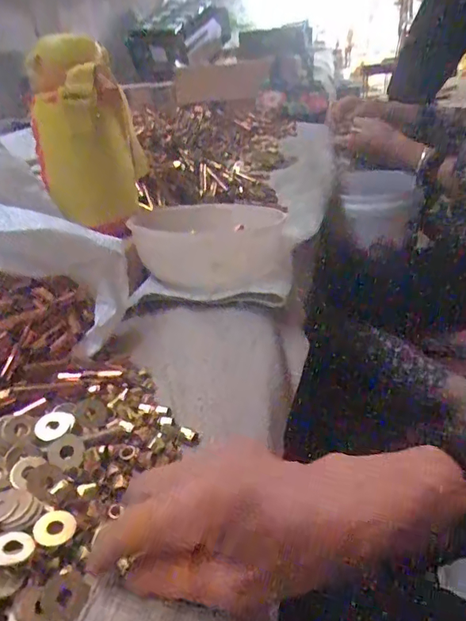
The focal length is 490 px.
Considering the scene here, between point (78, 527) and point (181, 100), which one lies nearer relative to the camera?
point (78, 527)

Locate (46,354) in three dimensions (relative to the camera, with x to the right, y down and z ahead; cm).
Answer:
(-13.7, 3.2, 35.8)

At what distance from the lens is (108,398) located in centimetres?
34.3

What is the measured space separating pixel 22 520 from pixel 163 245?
24.9 cm

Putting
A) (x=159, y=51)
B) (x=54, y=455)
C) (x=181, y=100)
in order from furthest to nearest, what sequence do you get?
(x=159, y=51) > (x=181, y=100) > (x=54, y=455)

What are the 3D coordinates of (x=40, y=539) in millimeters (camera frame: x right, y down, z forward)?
(-98, 116, 248)

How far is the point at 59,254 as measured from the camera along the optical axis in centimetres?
36.6

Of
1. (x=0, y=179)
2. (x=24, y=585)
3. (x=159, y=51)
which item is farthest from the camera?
(x=159, y=51)

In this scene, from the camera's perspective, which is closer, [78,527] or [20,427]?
[78,527]

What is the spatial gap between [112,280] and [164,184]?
247mm

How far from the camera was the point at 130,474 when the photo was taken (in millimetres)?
285

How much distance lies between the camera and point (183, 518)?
0.272 metres

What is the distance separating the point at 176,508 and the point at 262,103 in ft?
3.074

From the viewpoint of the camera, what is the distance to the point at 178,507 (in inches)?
10.83

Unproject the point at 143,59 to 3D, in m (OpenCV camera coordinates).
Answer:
(-0.264, -0.745, 1.446)

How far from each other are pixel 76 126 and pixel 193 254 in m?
0.149

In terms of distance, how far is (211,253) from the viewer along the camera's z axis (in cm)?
43.7

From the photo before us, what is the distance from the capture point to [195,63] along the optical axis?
1257mm

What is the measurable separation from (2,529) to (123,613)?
75 millimetres

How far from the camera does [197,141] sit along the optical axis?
0.889 m

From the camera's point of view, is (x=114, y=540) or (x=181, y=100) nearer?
(x=114, y=540)

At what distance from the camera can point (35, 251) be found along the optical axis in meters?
0.357

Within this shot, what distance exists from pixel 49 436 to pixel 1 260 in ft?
0.430
